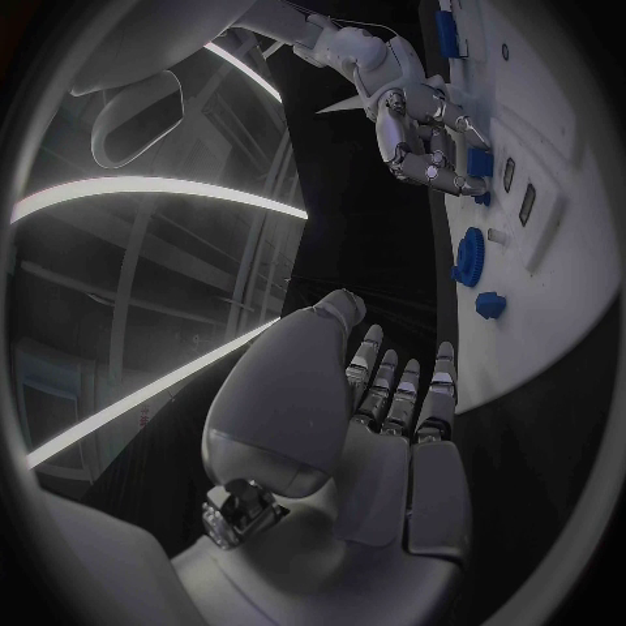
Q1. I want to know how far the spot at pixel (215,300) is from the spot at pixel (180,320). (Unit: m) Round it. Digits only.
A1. 0.5

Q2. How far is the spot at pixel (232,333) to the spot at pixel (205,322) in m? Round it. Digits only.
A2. 0.4

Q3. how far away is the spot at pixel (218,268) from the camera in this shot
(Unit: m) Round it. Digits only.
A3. 2.2

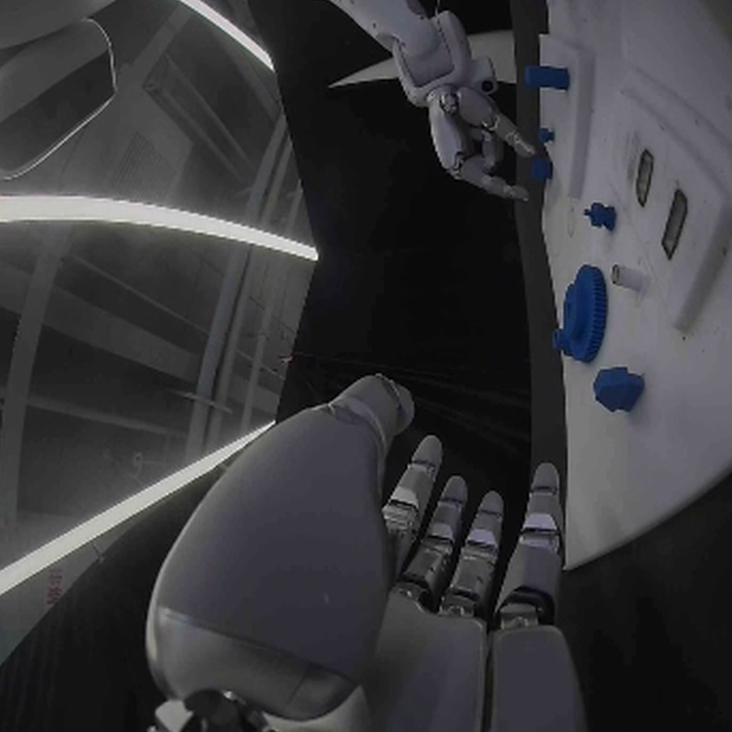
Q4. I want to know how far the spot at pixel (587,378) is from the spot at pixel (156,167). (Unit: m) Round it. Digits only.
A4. 2.6

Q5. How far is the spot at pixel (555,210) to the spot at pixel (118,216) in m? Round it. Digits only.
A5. 1.7

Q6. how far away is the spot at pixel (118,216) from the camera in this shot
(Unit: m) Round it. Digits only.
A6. 1.1

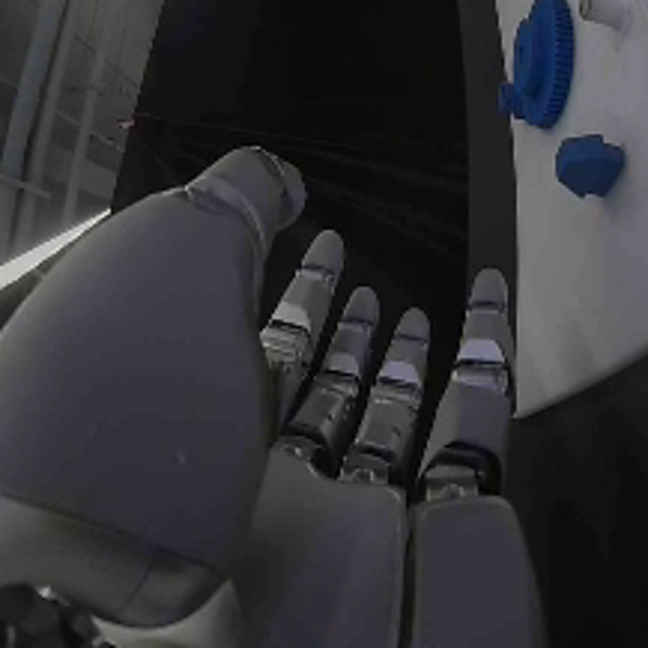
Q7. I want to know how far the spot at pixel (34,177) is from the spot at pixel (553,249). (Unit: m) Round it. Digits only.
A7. 2.4

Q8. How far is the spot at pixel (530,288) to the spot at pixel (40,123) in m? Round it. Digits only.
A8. 2.5

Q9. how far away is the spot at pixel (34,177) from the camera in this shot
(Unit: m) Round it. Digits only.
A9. 1.8

